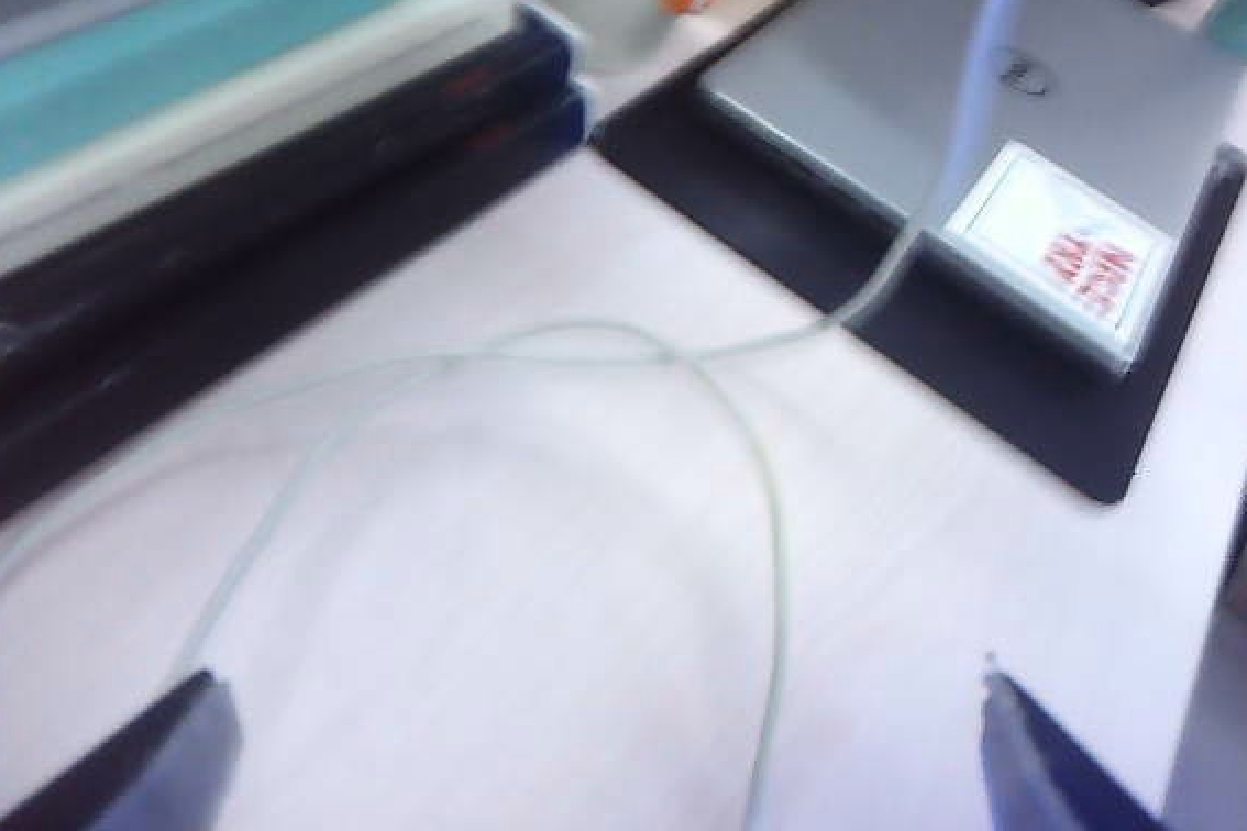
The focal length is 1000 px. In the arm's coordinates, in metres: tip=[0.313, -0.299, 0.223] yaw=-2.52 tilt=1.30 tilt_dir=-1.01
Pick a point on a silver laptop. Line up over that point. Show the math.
Silver laptop: pixel (847, 82)
Going straight down, the gripper lands: below the image
Error right in the image ≈ 0.119 m
Error up in the image ≈ 0.393 m
Image right, in the arm's axes = (cos(yaw), sin(yaw)) = (cos(-2.52), sin(-2.52)) = (-0.813, -0.582)
Image up, in the arm's axes = (-sin(yaw), cos(yaw)) = (0.582, -0.813)
Move = error right · image right + error up · image up = 0.119 · (-0.813, -0.582) + 0.393 · (0.582, -0.813) = (0.132, -0.389) m
New position = tip + move = (0.313, -0.299) + (0.132, -0.389) = (0.445, -0.688) m
Length of the move = √(0.132² + (-0.389)²) = 0.411 m
Already lined up (within 0.02 m)? 0.411 ≥ 0.02, so no
